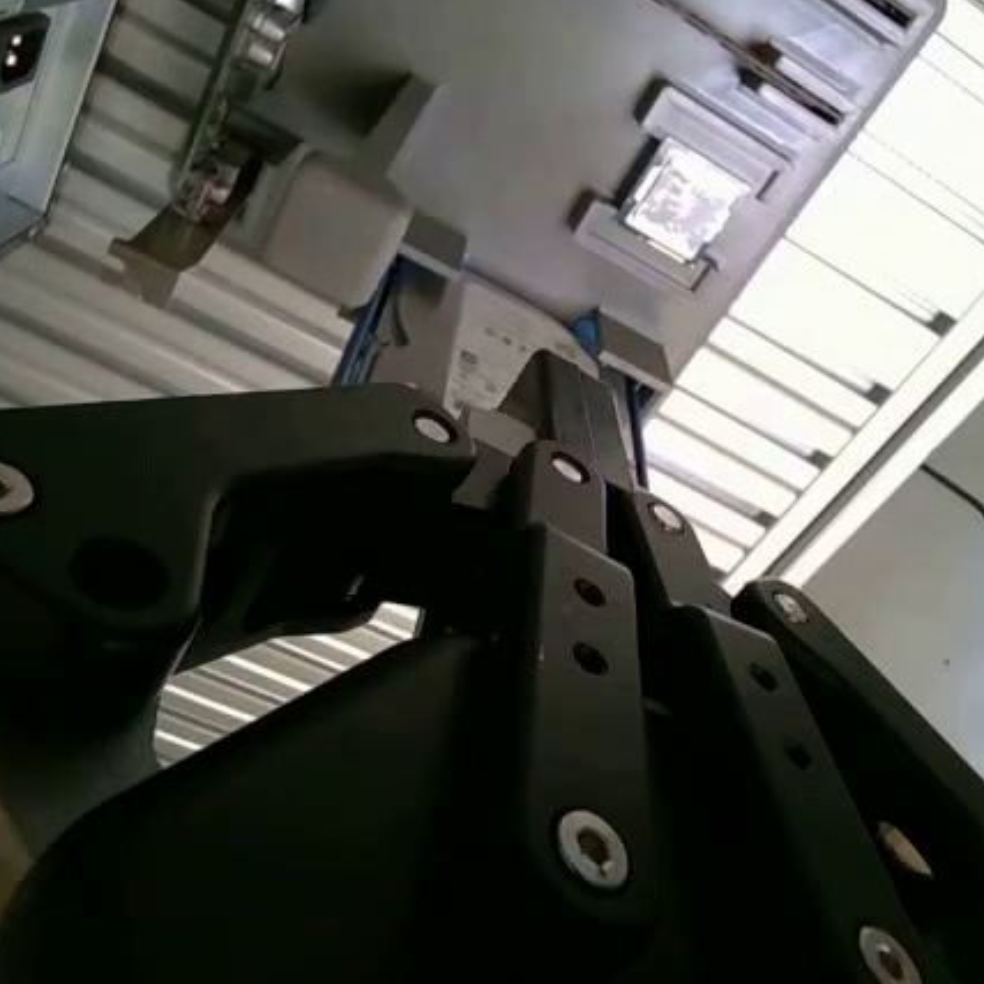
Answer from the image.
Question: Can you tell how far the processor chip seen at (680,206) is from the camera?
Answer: 0.337 m

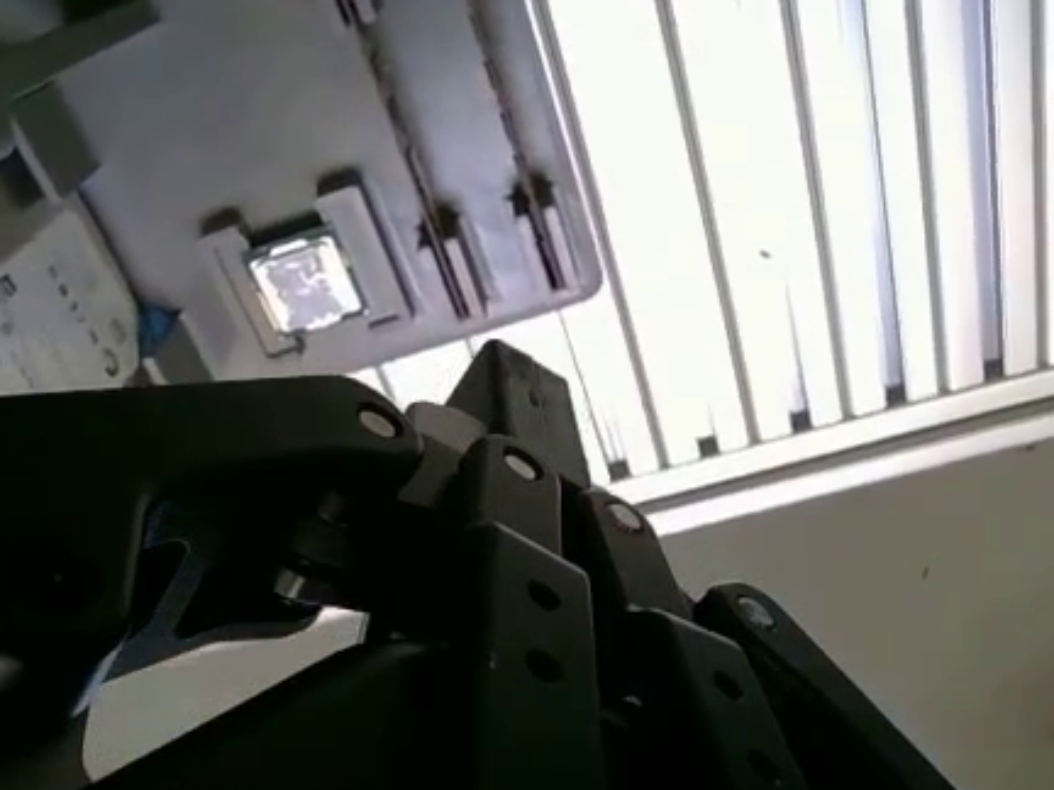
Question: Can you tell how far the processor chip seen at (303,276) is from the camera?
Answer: 0.355 m

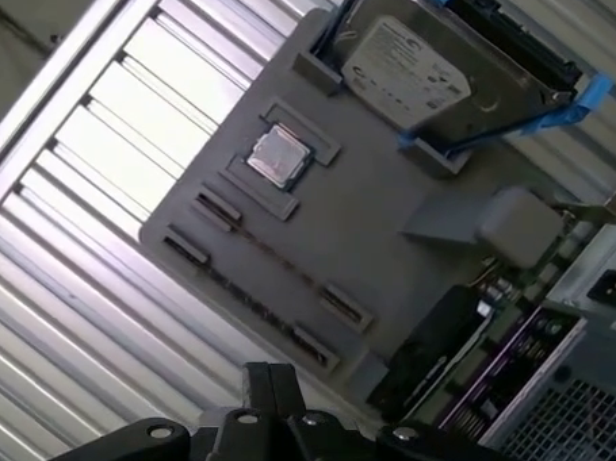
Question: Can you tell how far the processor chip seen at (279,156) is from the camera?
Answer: 0.358 m

